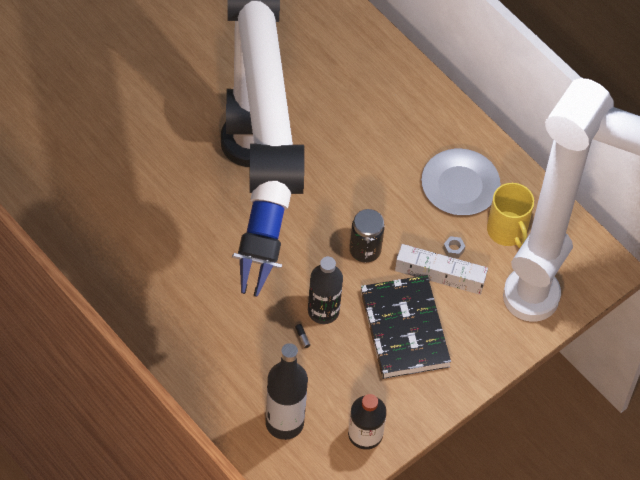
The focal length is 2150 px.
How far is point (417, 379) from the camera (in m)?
4.265
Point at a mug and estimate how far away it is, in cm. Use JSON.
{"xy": [510, 214], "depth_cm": 446.7}
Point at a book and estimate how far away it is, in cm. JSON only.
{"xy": [405, 326], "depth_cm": 429.8}
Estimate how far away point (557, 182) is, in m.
3.939
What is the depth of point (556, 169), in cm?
390.9
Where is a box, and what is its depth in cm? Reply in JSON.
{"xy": [441, 269], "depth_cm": 434.0}
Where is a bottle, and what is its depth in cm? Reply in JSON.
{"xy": [367, 422], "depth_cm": 409.3}
